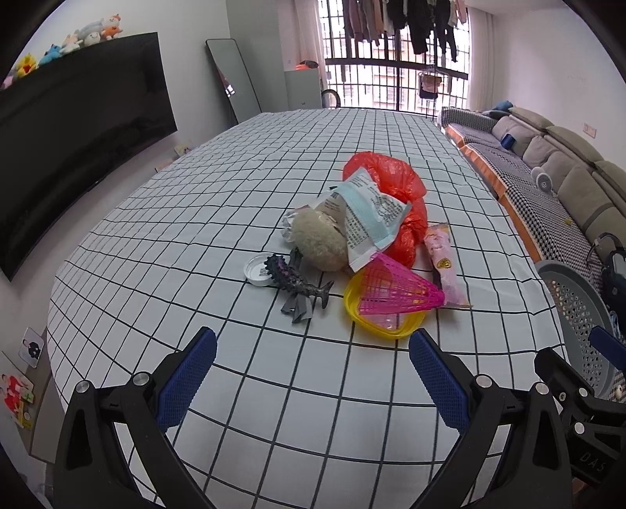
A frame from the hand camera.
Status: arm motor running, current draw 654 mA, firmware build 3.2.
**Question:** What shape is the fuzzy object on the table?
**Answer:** Roughly round

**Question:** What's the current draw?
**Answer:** 654 mA

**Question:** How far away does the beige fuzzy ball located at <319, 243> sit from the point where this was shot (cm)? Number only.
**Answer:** 20.4

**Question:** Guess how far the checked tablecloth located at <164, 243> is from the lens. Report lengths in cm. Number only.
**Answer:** 31.2

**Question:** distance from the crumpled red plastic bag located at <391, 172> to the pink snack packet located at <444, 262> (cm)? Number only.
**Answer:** 11.2

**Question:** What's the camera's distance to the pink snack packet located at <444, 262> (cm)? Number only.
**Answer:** 19.9

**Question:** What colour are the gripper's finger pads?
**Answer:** Dark blue

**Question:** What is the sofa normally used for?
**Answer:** It is used for sitting or lounging on.

